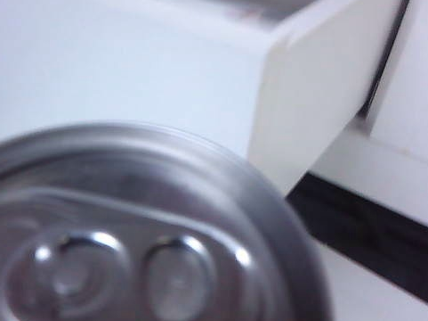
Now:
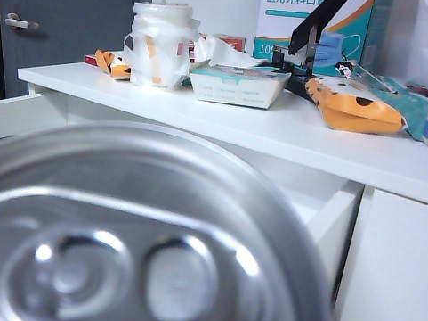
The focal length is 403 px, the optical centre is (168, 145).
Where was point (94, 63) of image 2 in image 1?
out of view
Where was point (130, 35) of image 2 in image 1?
out of view
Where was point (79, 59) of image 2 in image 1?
out of view
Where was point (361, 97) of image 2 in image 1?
out of view
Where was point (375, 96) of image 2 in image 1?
out of view
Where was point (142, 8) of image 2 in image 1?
out of view
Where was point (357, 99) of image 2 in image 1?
out of view
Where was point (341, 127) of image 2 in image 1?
out of view
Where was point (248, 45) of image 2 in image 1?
out of view
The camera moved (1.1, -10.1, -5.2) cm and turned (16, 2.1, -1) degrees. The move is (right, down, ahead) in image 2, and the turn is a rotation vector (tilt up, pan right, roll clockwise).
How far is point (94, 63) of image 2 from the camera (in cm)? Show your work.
In image 1: out of view, so can't triangulate
Depth ~ 81.0 cm
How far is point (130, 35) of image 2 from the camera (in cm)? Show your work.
In image 1: out of view, so can't triangulate
Depth ~ 64.2 cm
